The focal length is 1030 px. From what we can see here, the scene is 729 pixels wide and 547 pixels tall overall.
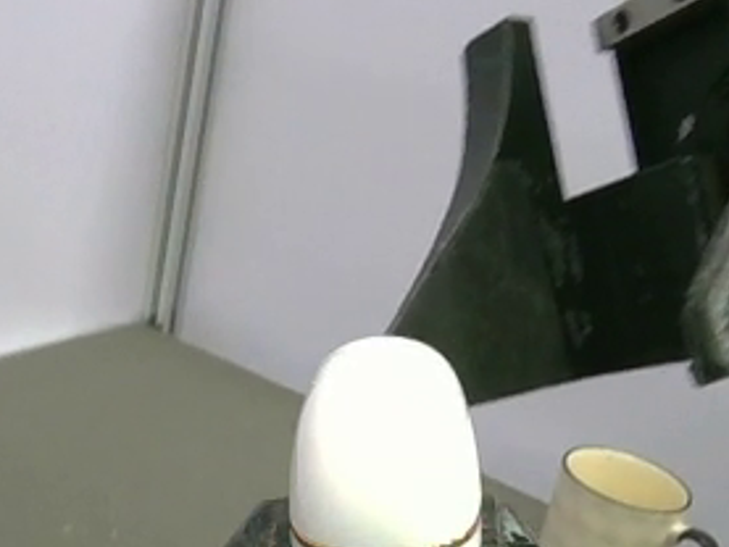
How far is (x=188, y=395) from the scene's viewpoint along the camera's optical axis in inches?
34.38

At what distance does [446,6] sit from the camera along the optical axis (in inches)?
34.85

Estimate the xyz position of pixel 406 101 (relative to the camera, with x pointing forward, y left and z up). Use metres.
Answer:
(0.912, -0.037, 0.147)

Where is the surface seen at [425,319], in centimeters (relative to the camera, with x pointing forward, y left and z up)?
(24.3, -1.4, -1.1)

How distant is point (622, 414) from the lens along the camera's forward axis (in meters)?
0.848

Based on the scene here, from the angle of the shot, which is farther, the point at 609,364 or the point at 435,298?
the point at 609,364

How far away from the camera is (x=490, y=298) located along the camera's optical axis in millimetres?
255

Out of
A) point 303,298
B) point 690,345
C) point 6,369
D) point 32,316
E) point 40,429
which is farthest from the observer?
point 303,298

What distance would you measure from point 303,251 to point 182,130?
168 millimetres

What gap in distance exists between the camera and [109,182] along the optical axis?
96.3cm

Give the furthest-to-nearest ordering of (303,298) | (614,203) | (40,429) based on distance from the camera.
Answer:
1. (303,298)
2. (40,429)
3. (614,203)

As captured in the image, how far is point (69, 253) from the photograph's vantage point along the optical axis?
0.944 metres

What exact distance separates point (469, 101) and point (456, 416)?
18.0cm

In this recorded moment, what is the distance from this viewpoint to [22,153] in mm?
867

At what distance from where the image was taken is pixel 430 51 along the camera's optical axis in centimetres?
89.7

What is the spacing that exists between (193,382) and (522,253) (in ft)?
2.209

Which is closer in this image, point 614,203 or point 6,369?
point 614,203

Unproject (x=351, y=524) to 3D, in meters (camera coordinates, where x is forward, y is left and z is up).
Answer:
(0.111, 0.001, -0.028)

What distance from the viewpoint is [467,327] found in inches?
9.79

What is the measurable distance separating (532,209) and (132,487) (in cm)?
50.7

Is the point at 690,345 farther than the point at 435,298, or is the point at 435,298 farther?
the point at 435,298

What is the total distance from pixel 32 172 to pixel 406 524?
0.828 m

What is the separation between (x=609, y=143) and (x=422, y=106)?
0.551 feet
